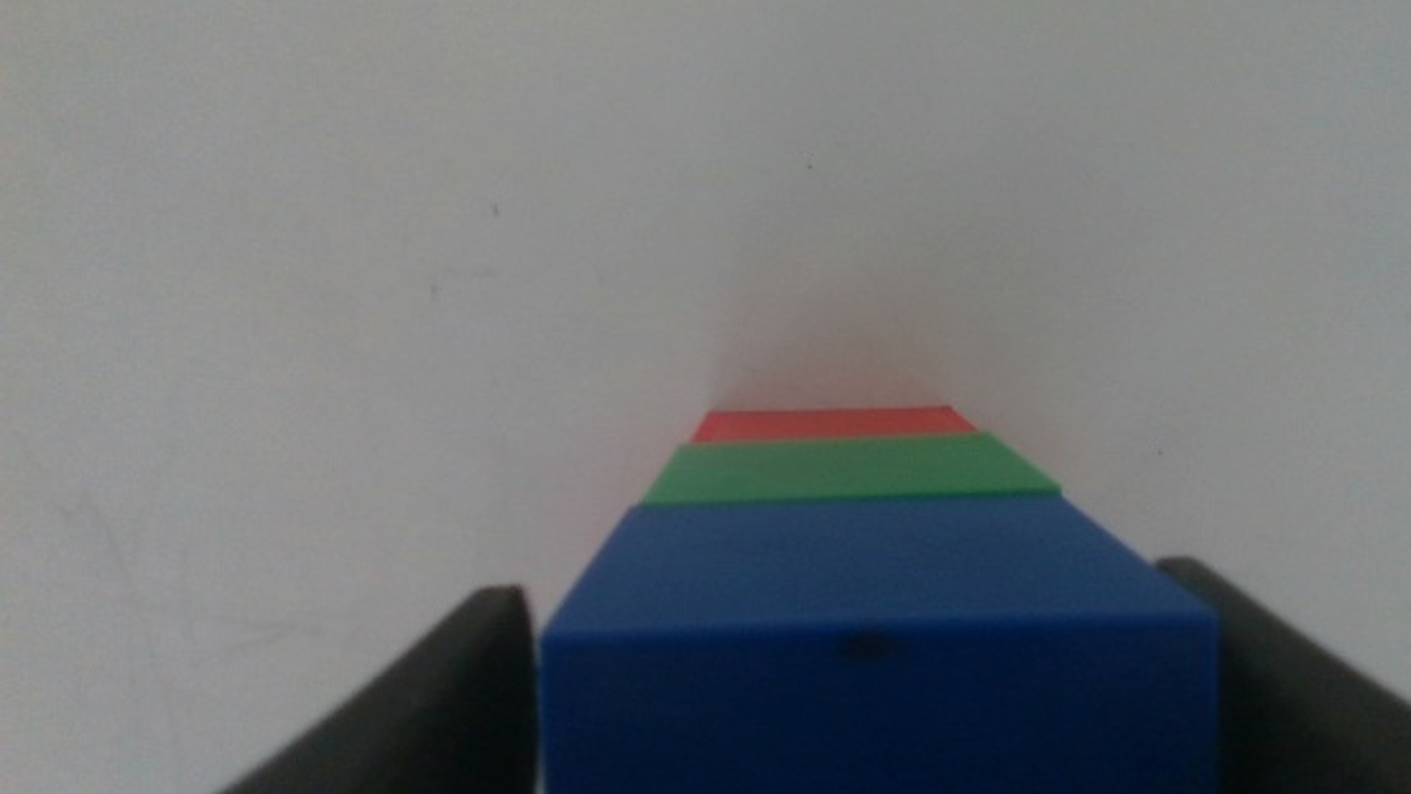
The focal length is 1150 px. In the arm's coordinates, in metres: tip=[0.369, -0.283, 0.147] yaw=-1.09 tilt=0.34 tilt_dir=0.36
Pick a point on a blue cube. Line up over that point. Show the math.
Blue cube: pixel (886, 659)
Going straight down, the gripper lands at: (865, 648)
Offset right in the picture ≈ 0.000 m
Offset up in the picture ≈ 0.008 m
Picture right, in the arm's axes = (cos(yaw), sin(yaw)) = (cos(-1.09), sin(-1.09)) = (0.462, -0.887)
Picture up, in the arm's axes = (-sin(yaw), cos(yaw)) = (0.887, 0.462)
Move = offset right × picture right + offset up × picture up = 0.000 × (0.462, -0.887) + 0.008 × (0.887, 0.462) = (0.007, 0.004) m
Goal = tip + move = (0.369, -0.283) + (0.007, 0.004) = (0.376, -0.279) m
Distance to move = √(0.007² + 0.004²) = 0.008 m
Already lined up (within 0.02 m)? 0.008 < 0.02, so yes
